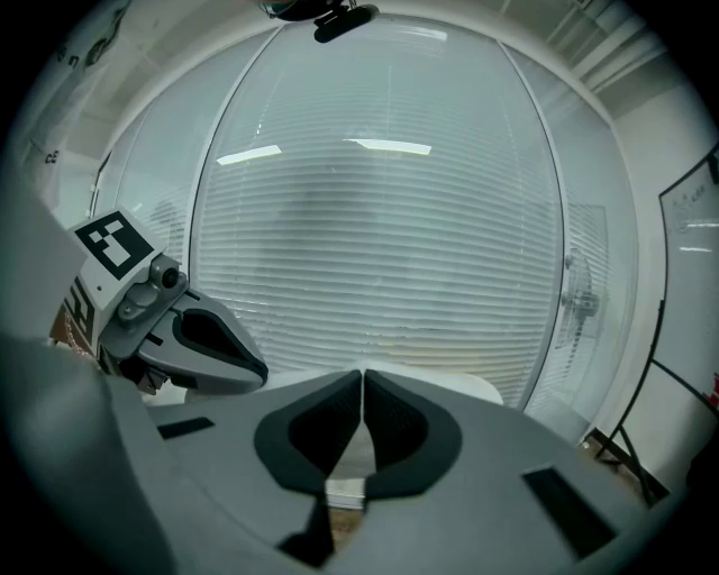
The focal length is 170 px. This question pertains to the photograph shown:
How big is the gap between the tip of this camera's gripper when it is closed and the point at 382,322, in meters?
0.269

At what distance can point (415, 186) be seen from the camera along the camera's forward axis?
0.323 meters

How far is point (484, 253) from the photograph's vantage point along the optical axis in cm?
33.2

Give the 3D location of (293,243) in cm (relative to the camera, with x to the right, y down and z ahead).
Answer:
(-15.1, -9.9, 35.1)

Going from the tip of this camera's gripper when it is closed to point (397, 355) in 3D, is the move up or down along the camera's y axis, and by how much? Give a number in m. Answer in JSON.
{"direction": "down", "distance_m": 0.106}

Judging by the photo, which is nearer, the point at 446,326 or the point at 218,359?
the point at 218,359

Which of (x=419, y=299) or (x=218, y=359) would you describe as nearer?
(x=218, y=359)

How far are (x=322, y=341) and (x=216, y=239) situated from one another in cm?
39.2

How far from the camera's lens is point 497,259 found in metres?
0.332

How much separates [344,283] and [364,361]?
0.625 feet

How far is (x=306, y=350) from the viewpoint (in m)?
0.388

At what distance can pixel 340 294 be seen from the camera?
364mm

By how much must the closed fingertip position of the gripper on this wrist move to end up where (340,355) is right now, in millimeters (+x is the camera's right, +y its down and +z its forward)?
(-44, 108, 278)

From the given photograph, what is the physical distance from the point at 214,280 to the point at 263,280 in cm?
17.3

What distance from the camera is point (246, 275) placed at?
36.9 cm

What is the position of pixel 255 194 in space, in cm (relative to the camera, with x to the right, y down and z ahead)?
(-25.6, -22.4, 33.6)

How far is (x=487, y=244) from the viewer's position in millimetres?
329

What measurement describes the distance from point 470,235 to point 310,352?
18.17 inches

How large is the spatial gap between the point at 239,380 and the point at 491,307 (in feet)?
1.544

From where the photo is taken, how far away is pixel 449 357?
0.368m

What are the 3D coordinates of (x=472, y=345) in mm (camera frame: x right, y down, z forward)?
(270, 141, 360)

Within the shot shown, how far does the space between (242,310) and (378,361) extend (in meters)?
0.369

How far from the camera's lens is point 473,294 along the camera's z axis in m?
0.347

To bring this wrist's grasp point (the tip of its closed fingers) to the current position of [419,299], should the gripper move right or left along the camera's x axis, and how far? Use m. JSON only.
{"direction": "right", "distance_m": 0.132}

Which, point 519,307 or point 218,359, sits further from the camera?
point 519,307
